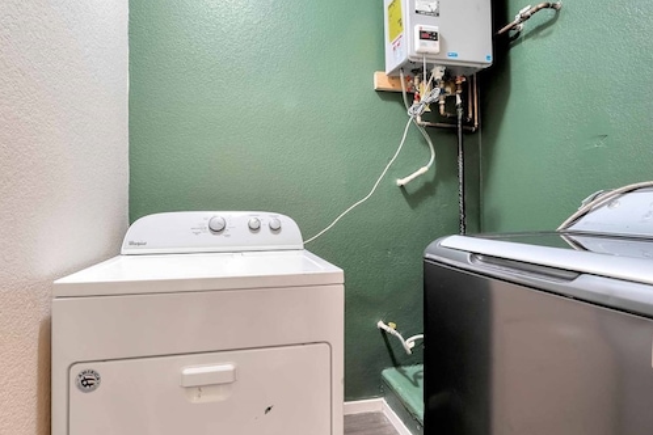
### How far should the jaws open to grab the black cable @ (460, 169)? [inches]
0.6 inches

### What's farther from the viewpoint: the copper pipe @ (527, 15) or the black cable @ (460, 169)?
The black cable lies farther out.

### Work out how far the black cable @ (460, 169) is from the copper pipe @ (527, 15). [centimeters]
~59.1 centimeters

